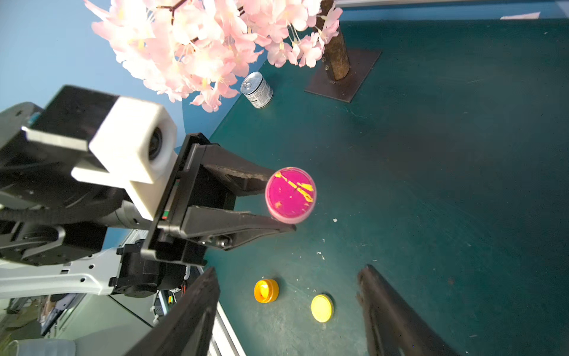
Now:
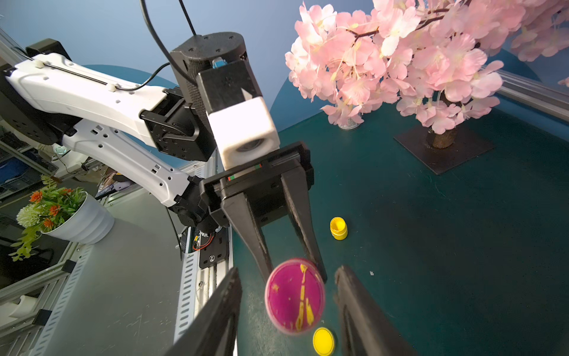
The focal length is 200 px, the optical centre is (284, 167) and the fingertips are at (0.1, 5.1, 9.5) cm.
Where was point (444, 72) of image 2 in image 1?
[275, 6]
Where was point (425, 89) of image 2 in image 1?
[279, 31]
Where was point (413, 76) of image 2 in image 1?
[263, 24]
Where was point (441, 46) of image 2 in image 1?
out of view
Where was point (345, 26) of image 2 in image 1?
[154, 3]
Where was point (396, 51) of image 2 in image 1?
[219, 6]
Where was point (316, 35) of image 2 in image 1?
[122, 29]
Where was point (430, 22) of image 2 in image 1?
out of view
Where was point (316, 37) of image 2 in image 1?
[126, 31]
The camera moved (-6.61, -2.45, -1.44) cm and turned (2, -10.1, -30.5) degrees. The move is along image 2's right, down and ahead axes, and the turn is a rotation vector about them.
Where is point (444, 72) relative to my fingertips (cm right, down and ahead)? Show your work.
Match in image 1: (275, 6)
Lens distortion: small, but non-square pixels can throw off triangulation
Depth ~ 20.3 cm
Right of the camera ~ 16.2 cm
Down from the camera ~ -9.0 cm
Offset = (right, down, depth) - fingertips = (16.2, -9.0, 20.3) - (0.1, 5.1, 9.5) = (16.1, -14.1, 10.8) cm
Between the fingers? no
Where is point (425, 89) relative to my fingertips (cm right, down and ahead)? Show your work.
Match in image 1: (279, 31)
Lens distortion: small, but non-square pixels can throw off triangulation
Depth ~ 22.9 cm
Right of the camera ~ 16.2 cm
Down from the camera ~ -8.3 cm
Offset = (right, down, depth) - fingertips = (16.2, -8.3, 22.9) - (0.1, 5.1, 9.5) = (16.1, -13.4, 13.4) cm
Between the fingers? no
